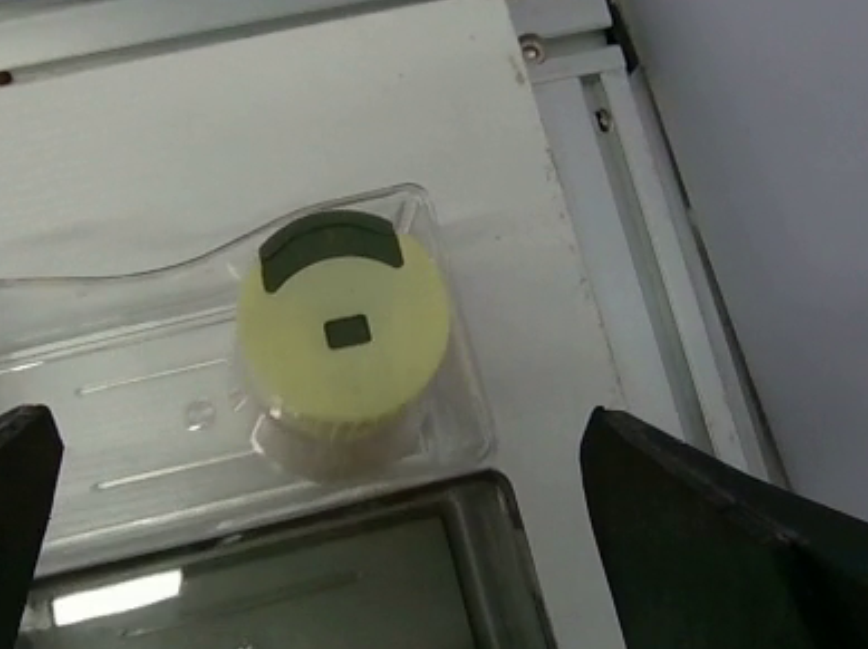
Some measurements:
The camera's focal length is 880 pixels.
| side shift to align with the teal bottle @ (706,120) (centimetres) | not in frame |
| can see the pale yellow-capped bottle | yes |
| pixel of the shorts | not in frame |
